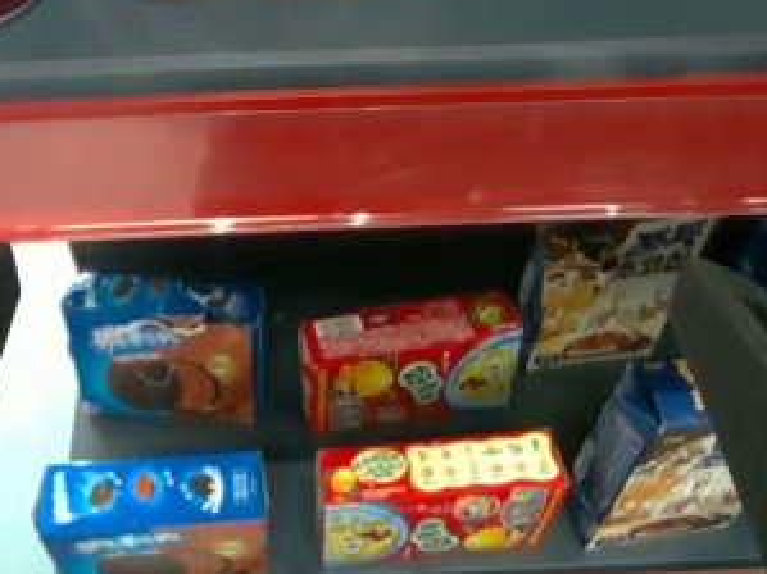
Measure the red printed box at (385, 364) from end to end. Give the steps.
Real size ≈ 15.2 cm
Edge pixels: (303, 376), (519, 346)
Size in the image = √((519 - 303)² + (376 - 346)²) = 218 px
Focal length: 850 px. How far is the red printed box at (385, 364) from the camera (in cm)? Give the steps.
Distance from the camera = focal length · real size / size in the image = 850 · 15.2 / 218 = 59.3 cm
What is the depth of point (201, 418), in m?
0.633
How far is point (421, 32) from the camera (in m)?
0.247
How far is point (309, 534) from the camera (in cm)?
57.4
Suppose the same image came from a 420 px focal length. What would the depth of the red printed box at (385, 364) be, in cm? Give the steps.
Distance from the camera = focal length · real size / size in the image = 420 · 15.2 / 218 = 29.3 cm
